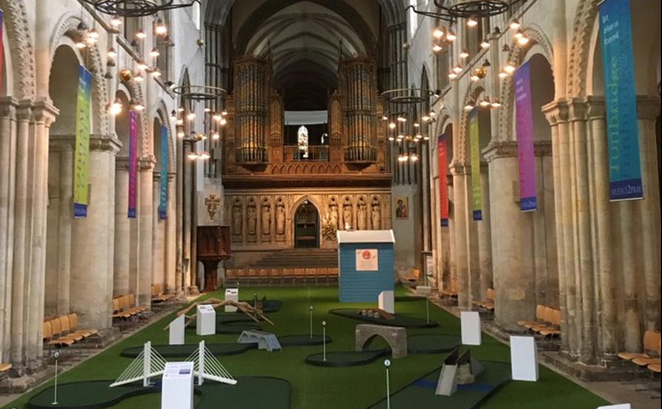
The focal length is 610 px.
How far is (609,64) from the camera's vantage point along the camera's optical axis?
8.73 metres

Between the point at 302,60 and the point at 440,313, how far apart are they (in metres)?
30.0

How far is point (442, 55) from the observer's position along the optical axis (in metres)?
21.0

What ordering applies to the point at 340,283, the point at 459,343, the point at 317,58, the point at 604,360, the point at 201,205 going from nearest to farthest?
the point at 604,360 < the point at 459,343 < the point at 340,283 < the point at 201,205 < the point at 317,58

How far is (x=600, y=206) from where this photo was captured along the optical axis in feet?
31.9

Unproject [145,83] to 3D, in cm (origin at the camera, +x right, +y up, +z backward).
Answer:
(-547, 358, -1791)

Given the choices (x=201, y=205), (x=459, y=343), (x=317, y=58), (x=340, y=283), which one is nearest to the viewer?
(x=459, y=343)

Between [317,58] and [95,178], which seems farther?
[317,58]

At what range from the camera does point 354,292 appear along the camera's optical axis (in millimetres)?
20312

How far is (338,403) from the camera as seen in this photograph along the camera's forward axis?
7.83 metres

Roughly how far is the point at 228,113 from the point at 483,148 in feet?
59.0

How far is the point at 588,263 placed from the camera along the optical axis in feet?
32.4

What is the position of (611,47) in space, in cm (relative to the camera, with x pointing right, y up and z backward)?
(402, 225, -869)

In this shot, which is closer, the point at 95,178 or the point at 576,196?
the point at 576,196

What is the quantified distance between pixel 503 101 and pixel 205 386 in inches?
364

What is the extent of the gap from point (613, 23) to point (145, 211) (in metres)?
14.1

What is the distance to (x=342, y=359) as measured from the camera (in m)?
10.3

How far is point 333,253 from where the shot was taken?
29.9 metres

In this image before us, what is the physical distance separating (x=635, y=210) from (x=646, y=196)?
10.9 inches

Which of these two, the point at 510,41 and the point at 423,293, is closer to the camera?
the point at 510,41

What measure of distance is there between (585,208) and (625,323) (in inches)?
75.1

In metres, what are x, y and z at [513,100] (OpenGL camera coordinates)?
(4.16, 2.36, -13.82)

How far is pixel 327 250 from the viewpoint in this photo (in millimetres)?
30141
